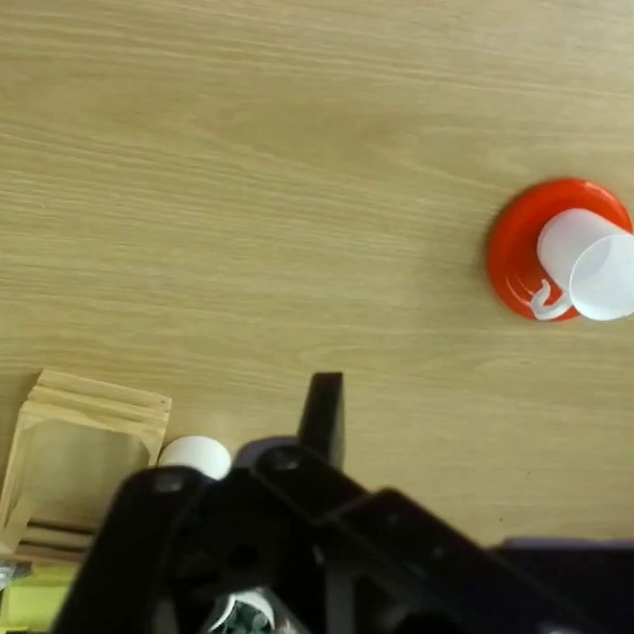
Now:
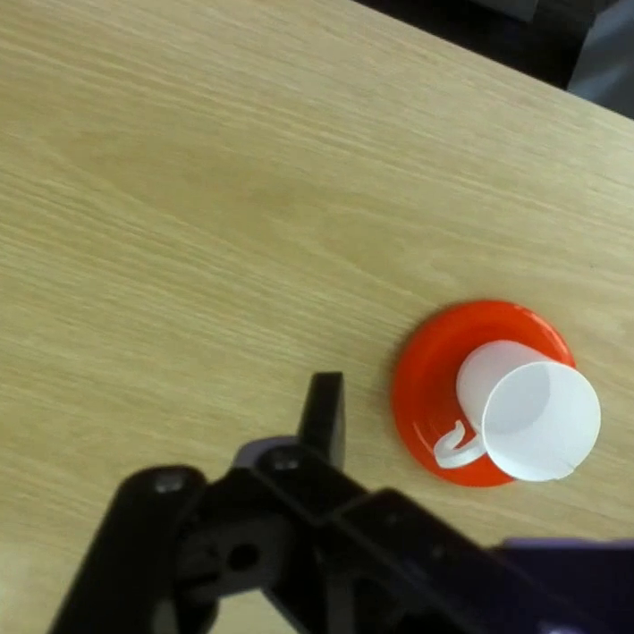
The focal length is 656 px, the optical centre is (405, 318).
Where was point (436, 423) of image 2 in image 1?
[526, 282]
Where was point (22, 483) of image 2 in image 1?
[231, 375]
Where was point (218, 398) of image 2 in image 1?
[358, 292]
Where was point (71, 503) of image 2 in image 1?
[267, 383]
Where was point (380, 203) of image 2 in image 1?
[461, 118]
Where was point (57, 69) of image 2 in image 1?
[189, 62]
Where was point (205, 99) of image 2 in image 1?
[309, 62]
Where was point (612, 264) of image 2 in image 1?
out of view
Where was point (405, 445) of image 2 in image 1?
[503, 302]
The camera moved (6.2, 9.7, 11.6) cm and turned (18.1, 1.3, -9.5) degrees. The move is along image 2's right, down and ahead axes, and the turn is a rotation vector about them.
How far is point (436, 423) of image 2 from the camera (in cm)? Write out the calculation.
Match in image 1: (526, 282)
Lens distortion: small
Corrected for the turn = (526, 282) rotated by (-18.1, -1.3, 9.5) degrees = (502, 512)
Shift in y = 512 - 423 = 89 px
Pixels from centre = 512 - 318 = 194 px
Depth = (focal length × move down - pixels from centre × move ahead) / shift = (656 × 9.7 - 194 × 11.6) / 89 = (6363.2 - 2250.4) / 89 = 4112.8 / 89 = 46.2 cm
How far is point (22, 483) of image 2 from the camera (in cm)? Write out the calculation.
Match in image 1: (231, 375)
Lens distortion: small
Corrected for the turn = (231, 375) rotated by (-18.1, -1.3, 9.5) degrees = (175, 563)
Shift in x = 175 - 22 = 153 px
Pixels from centre = 175 - 405 = -230 px
Depth = (focal length × move right - pixels from centre × move ahead) / shift = (656 × 6.2 - (-230) × 11.6) / 153 = (4067.2 - (-2668)) / 153 = 6735.2 / 153 = 44.0 cm
